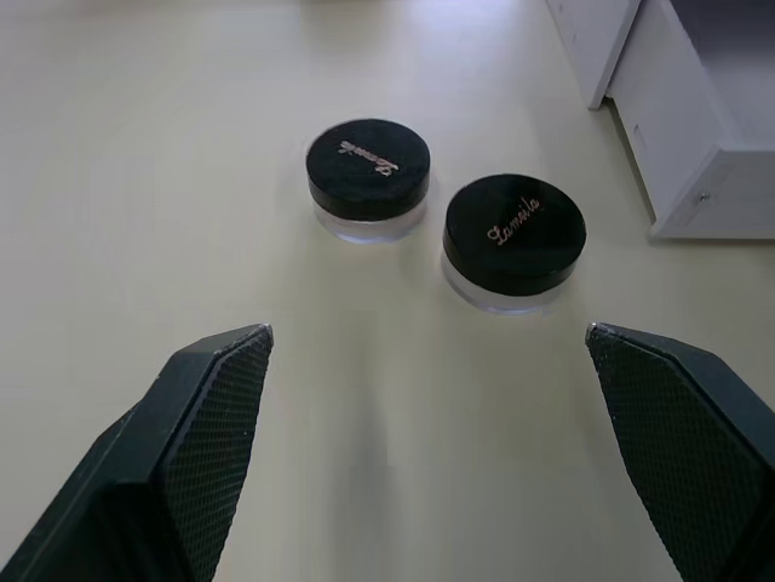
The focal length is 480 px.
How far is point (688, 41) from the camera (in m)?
0.19
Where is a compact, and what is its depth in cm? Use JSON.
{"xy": [369, 164], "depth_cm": 19.9}
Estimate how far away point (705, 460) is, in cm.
6.5
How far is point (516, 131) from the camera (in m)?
0.24
